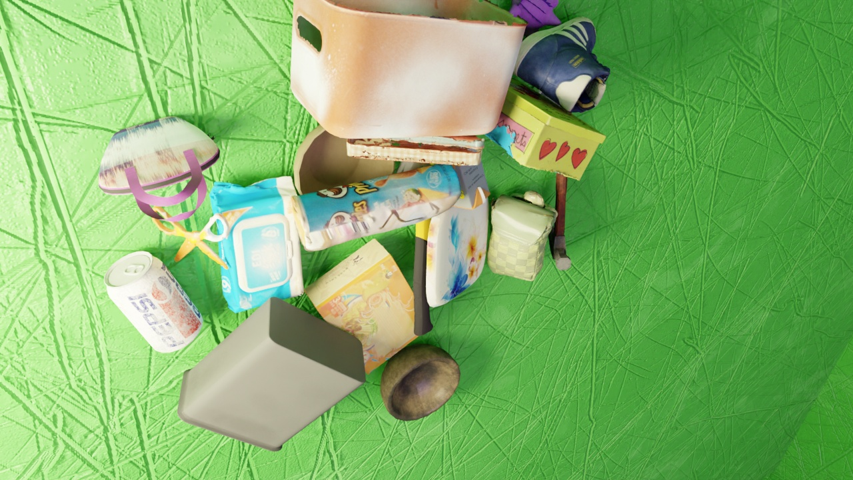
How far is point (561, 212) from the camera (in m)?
1.089
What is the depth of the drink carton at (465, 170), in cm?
91.5
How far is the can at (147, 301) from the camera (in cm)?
84.0
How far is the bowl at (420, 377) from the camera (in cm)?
120.1
